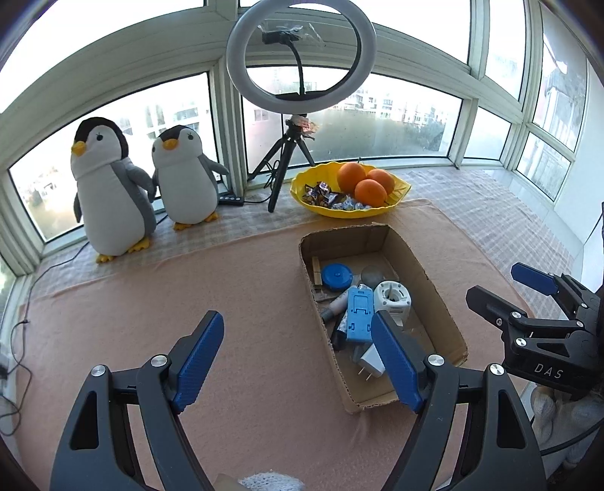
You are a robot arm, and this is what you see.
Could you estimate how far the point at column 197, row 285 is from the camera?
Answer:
361 mm
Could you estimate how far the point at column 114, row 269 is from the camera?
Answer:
377 mm
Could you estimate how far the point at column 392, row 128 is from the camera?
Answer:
630 mm
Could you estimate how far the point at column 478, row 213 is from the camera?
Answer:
549 mm
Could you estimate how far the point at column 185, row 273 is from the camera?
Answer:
380 mm
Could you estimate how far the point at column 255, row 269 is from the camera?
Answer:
390 mm
